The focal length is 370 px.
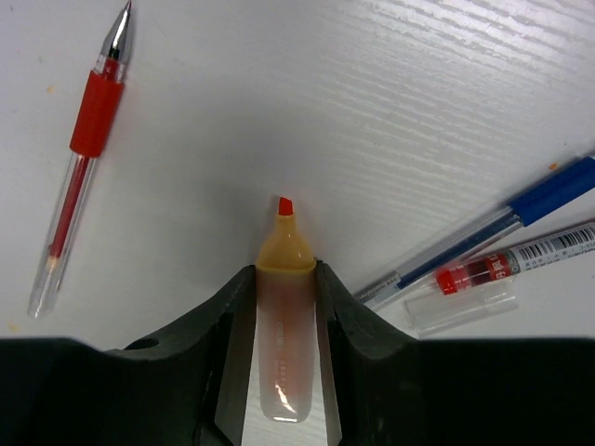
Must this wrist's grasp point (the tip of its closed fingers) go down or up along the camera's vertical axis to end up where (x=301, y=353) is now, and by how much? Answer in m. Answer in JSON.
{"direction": "down", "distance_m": 0.033}

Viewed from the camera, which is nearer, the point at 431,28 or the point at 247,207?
the point at 431,28

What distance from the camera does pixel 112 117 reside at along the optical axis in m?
0.130

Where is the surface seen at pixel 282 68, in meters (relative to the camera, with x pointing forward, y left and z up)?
(0.123, 0.006, 0.053)

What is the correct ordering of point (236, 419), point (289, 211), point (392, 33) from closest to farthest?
point (236, 419) → point (392, 33) → point (289, 211)

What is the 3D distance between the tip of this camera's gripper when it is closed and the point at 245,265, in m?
0.017

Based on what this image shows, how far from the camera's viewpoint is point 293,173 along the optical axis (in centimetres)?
13.6

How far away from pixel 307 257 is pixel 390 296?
1.50 inches

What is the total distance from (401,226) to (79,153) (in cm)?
12.1

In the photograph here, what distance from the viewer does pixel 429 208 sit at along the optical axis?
0.450 feet

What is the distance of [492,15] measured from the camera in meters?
0.114

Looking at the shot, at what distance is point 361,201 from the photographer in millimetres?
138

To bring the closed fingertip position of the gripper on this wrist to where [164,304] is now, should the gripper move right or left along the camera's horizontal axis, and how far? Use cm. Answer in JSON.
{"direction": "left", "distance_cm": 5.4}

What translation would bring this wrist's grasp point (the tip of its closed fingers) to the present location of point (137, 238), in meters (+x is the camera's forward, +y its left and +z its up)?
(0.000, 0.061, 0.014)

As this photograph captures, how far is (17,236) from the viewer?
15.3cm

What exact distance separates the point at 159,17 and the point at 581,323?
198mm

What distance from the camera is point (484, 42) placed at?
0.382ft

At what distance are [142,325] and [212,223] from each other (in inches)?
2.44

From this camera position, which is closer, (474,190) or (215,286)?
(474,190)

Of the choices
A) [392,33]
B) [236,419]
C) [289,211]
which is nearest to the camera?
[236,419]

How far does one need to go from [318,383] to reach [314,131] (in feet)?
0.374

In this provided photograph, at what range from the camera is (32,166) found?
0.463 ft

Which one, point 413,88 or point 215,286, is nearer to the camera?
point 413,88

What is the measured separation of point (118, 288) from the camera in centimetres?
15.9

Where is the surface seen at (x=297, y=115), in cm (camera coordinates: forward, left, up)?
(12.8, 0.0, 3.8)

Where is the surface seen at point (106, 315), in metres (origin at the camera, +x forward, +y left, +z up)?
(0.164, 0.087, -0.040)

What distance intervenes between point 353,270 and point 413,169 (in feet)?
0.150
